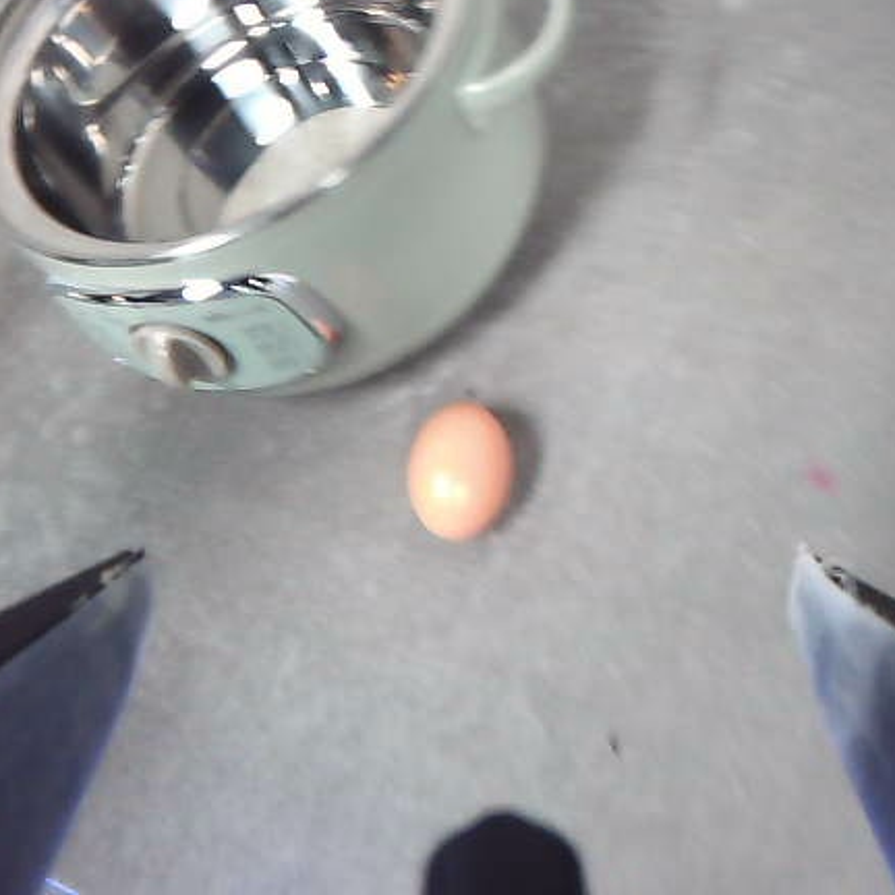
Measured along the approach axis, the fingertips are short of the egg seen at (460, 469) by 8.9 in.
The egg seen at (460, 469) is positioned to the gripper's left.
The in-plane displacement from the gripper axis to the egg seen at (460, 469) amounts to 0.5 in left and 3.7 in down.
